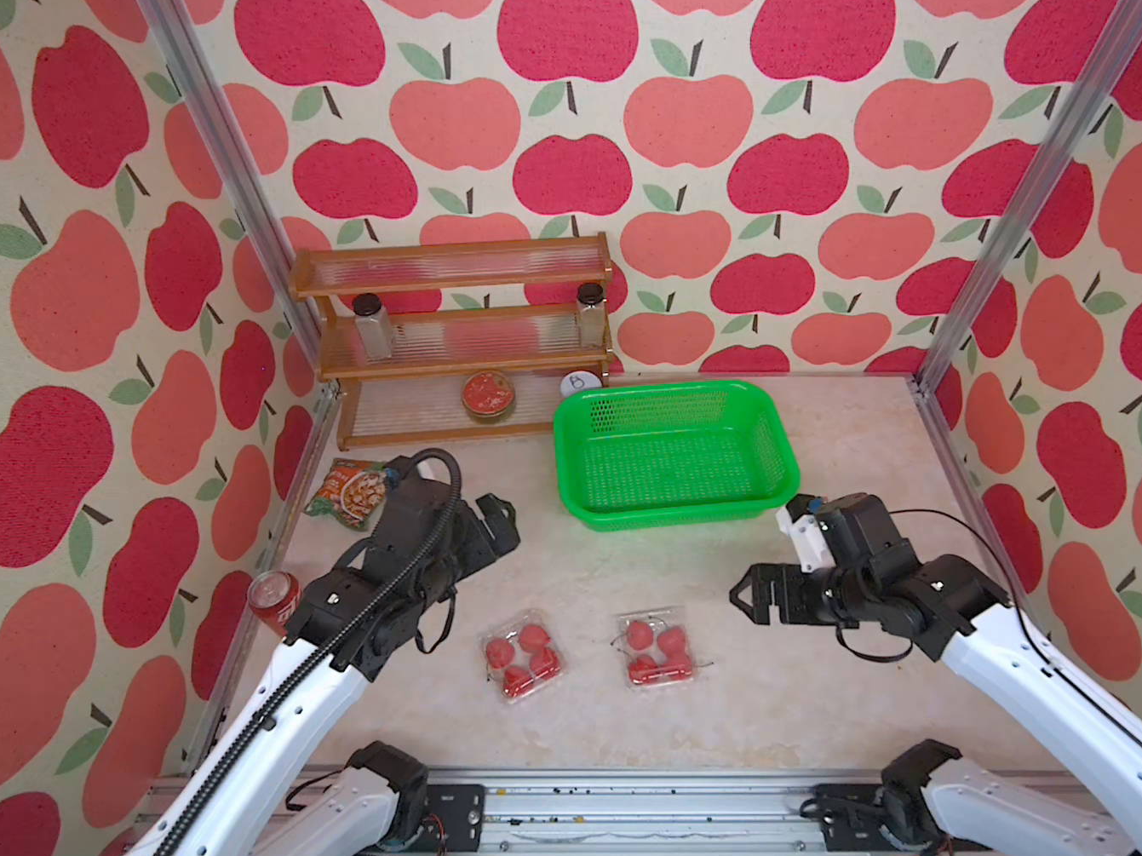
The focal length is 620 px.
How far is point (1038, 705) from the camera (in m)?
0.468
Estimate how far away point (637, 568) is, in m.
0.973
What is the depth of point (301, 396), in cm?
117.6
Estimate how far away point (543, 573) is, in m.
0.963
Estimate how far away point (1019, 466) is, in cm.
100.4
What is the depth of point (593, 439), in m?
1.121
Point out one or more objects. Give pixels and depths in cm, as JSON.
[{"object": "green plastic basket", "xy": [630, 457], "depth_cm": 111.0}, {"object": "left spice jar", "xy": [373, 324], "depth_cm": 98.9}, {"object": "red gold round tin", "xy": [488, 394], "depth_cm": 114.8}, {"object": "wooden shelf rack", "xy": [430, 342], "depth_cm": 116.8}, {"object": "spice jar on shelf", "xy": [591, 318], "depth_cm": 101.8}]
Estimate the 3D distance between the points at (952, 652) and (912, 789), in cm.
23.4
